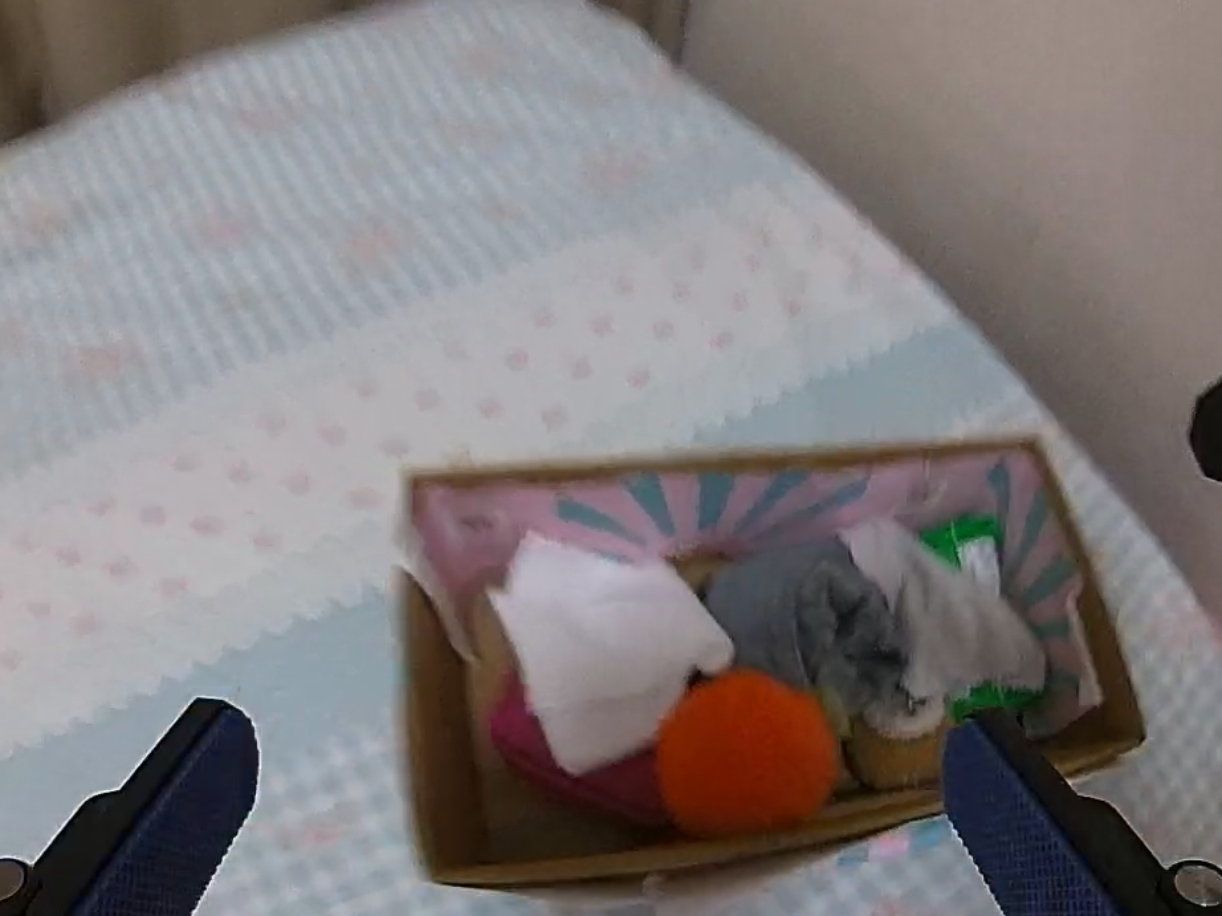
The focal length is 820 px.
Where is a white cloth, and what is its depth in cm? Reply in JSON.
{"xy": [605, 638], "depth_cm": 36.2}
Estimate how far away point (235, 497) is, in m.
0.442
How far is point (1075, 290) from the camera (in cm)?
59.6
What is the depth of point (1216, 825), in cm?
37.6
